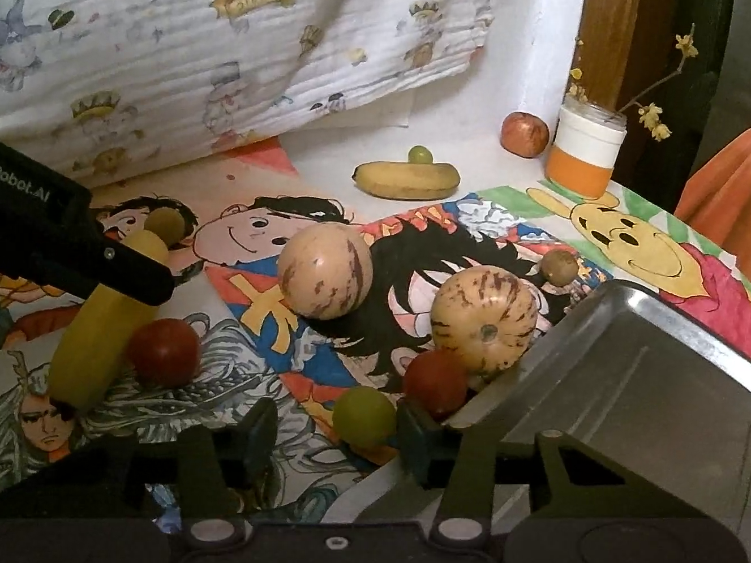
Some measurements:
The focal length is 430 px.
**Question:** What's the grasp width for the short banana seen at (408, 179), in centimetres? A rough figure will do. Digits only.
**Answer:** 3

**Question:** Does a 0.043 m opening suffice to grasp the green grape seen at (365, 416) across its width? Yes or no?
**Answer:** Yes

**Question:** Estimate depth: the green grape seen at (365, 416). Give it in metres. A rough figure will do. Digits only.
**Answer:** 0.16

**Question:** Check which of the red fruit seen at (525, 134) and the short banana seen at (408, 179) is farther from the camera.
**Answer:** red fruit

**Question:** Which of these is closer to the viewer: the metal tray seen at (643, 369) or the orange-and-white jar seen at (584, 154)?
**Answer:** metal tray

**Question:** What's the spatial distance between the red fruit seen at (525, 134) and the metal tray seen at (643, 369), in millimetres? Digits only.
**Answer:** 372

